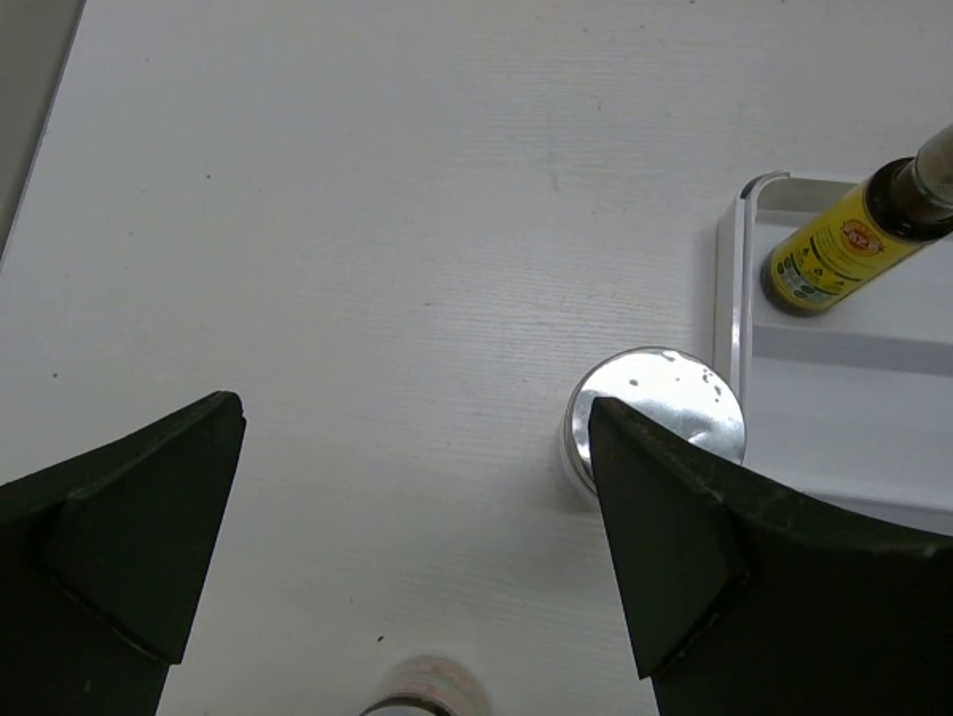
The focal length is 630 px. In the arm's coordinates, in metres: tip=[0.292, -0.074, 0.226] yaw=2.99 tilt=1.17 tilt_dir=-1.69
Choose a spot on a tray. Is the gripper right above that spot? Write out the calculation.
Tray: at (848, 389)
Going straight down, the gripper lands at: (459, 476)
Gap right in the image ≈ 0.212 m
Gap up in the image ≈ 0.043 m
Image right, in the arm's axes = (cos(yaw), sin(yaw)) = (cos(2.99), sin(2.99)) = (-0.989, 0.151)
Image up, in the arm's axes = (-sin(yaw), cos(yaw)) = (-0.151, -0.989)
Move = gap right * image right + gap up * image up = 0.212 * (-0.989, 0.151) + 0.043 * (-0.151, -0.989) = (-0.216, -0.011) m
Goal = tip + move = (0.292, -0.074) + (-0.216, -0.011) = (0.076, -0.085) m
Distance to move = sqrt((-0.216)^2 + (-0.011)^2) = 0.216 m
Lined up (within 0.02 m)? 0.216 >= 0.02, so no
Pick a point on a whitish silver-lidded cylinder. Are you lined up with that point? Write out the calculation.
Whitish silver-lidded cylinder: at (666, 385)
Going straight down, the gripper lands at: (459, 476)
Gap right in the image ≈ 0.078 m
Gap up in the image ≈ 0.018 m
Image right, in the arm's axes = (cos(yaw), sin(yaw)) = (cos(2.99), sin(2.99)) = (-0.989, 0.151)
Image up, in the arm's axes = (-sin(yaw), cos(yaw)) = (-0.151, -0.989)
Move = gap right * image right + gap up * image up = 0.078 * (-0.989, 0.151) + 0.018 * (-0.151, -0.989) = (-0.080, -0.006) m
Goal = tip + move = (0.292, -0.074) + (-0.080, -0.006) = (0.212, -0.080) m
Distance to move = sqrt((-0.080)^2 + (-0.006)^2) = 0.080 m
Lined up (within 0.02 m)? 0.080 >= 0.02, so no
